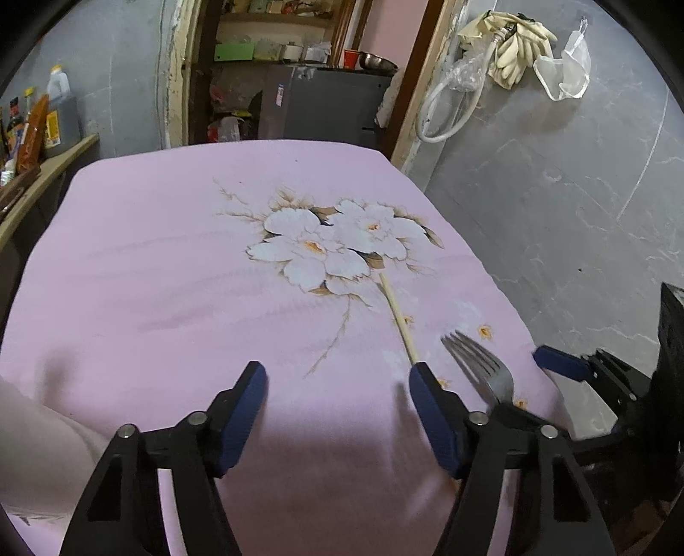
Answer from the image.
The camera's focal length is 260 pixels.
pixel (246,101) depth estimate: 1.290 m.
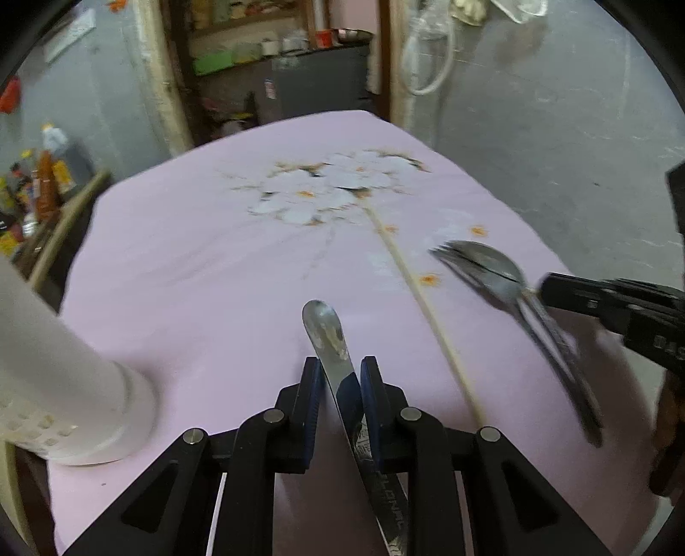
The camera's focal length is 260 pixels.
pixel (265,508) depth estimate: 0.044 m.
